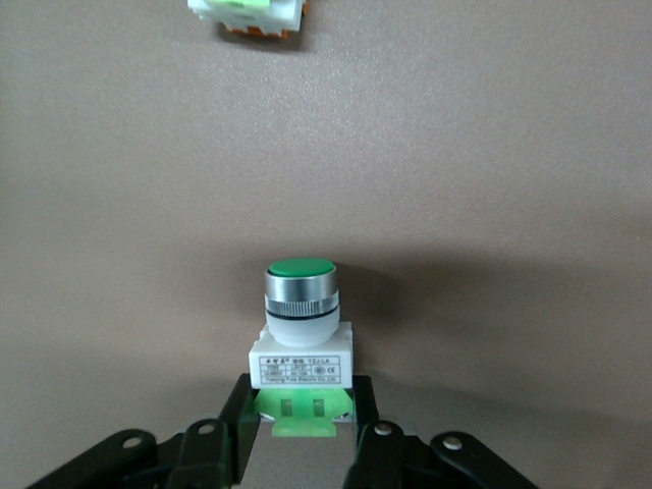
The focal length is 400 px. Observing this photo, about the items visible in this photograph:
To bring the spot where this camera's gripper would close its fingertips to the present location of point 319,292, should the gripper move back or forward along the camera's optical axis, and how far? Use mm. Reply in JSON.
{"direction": "back", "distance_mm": 28}

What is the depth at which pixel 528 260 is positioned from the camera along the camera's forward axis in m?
0.154

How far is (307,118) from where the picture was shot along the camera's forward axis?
0.152 metres

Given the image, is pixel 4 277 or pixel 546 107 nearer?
pixel 546 107

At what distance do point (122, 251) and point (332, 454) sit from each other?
0.129m

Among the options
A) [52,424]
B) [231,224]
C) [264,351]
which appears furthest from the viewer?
[52,424]

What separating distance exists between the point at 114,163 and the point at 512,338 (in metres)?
0.179

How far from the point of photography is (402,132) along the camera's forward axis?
5.91 inches

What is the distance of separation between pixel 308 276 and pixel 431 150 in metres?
0.068

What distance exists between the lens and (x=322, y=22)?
145 millimetres

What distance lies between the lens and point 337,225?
0.520 feet

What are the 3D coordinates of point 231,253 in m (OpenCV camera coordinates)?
(-0.041, 0.002, 0.164)

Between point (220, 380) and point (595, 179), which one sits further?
point (220, 380)

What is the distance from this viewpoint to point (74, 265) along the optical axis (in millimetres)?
172

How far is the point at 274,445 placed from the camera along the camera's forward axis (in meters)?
0.179

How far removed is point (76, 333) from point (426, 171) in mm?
168

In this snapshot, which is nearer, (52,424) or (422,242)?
(422,242)

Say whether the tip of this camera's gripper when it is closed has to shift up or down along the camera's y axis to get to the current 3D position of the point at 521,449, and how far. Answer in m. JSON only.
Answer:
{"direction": "down", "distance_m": 0.024}

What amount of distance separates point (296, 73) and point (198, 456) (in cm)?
13.1

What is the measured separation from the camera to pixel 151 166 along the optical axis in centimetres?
16.1

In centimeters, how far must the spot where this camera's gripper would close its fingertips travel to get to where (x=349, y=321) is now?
3.7

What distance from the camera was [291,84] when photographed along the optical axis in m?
0.150

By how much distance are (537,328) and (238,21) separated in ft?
0.528

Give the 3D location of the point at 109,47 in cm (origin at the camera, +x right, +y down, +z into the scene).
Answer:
(-8.7, -7.9, 15.4)

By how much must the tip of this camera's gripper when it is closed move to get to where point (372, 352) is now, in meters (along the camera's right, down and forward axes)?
(0.029, -0.018, 0.002)

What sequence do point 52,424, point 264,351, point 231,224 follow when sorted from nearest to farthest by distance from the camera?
point 264,351 < point 231,224 < point 52,424

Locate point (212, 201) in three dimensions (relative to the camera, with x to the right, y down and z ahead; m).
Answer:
(-0.048, -0.020, 0.161)
